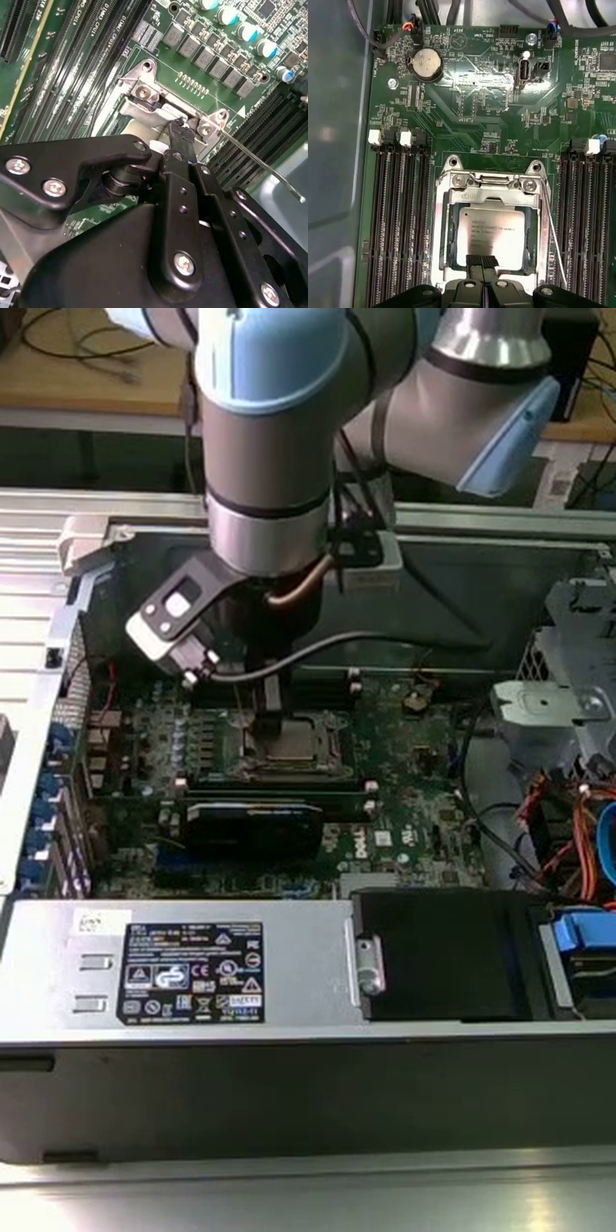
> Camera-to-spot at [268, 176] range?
Approximately 18.9 cm
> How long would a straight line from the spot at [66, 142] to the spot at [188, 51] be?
Approximately 8.2 cm
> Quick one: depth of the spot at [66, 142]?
Approximately 9.0 cm
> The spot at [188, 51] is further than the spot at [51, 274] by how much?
Approximately 8.0 cm
